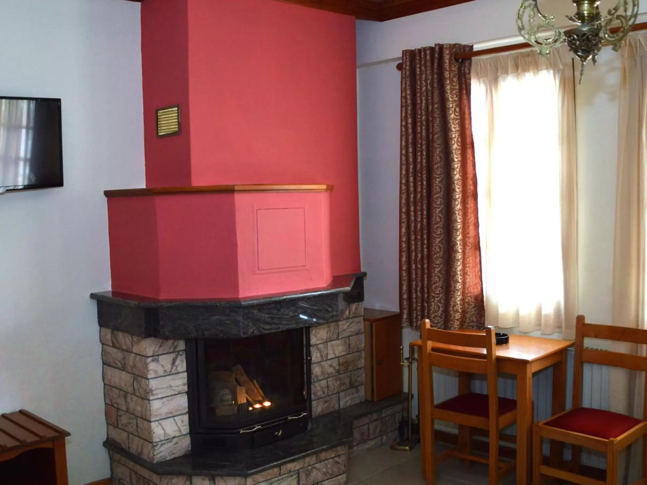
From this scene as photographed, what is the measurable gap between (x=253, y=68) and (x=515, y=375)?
211 cm

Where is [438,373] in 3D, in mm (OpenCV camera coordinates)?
(689, 785, 4277)

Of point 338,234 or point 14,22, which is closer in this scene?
point 14,22

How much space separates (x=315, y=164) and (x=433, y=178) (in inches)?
27.1

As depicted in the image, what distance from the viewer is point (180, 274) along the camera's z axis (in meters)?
3.44

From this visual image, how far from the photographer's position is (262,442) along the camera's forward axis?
3638 mm

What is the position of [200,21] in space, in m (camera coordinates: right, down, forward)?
(-0.61, -1.10, 3.55)

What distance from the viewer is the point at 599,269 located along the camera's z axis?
3.63m

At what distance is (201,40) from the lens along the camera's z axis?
356 cm

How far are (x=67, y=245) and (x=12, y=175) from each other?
0.48m

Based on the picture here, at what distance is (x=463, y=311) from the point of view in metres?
3.97

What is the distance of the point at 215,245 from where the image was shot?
11.2ft

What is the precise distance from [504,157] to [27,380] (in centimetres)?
270

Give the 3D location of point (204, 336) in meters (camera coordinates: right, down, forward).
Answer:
(-0.57, 0.45, 3.38)

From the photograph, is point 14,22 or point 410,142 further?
point 410,142

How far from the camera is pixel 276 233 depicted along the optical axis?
3.52 metres

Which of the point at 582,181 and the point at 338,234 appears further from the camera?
the point at 338,234

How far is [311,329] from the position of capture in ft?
13.1

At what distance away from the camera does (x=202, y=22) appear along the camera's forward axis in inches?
140

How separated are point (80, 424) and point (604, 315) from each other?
108 inches

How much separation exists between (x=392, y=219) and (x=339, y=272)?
470mm
